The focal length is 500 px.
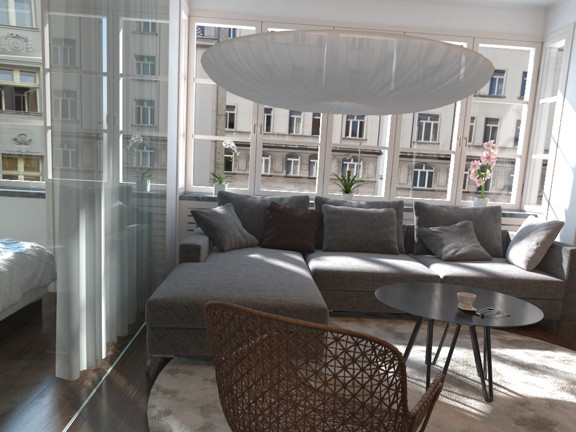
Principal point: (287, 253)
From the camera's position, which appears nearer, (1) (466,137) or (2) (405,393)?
(2) (405,393)

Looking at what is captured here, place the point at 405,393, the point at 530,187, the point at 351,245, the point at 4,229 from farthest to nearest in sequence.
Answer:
the point at 530,187, the point at 351,245, the point at 4,229, the point at 405,393

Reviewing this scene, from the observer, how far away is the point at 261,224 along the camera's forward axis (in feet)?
14.2

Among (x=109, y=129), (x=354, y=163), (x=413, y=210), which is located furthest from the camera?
(x=354, y=163)

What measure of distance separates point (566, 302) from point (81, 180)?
3.47m

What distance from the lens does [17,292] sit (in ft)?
5.20

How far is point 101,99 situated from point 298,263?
183cm

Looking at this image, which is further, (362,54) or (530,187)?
(530,187)

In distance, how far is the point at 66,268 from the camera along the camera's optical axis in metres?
1.98

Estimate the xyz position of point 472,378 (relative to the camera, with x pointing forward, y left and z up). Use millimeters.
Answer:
(2797, -1036, -702)

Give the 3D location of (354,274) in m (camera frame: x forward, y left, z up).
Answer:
(3.63, -0.48, -0.16)

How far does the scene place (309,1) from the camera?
472 centimetres

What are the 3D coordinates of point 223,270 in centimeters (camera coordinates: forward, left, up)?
(320, 42, -11)

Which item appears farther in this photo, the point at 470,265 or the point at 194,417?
the point at 470,265

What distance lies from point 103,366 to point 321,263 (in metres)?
1.78

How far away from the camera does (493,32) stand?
4845mm

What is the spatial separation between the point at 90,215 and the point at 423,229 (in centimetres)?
296

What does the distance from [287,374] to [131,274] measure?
190 centimetres

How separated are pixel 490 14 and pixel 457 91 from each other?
320 cm

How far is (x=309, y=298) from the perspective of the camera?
2.73 m

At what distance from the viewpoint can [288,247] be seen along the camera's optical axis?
4156 millimetres

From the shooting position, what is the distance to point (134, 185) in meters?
2.98

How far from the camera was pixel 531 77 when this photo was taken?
4.95 m
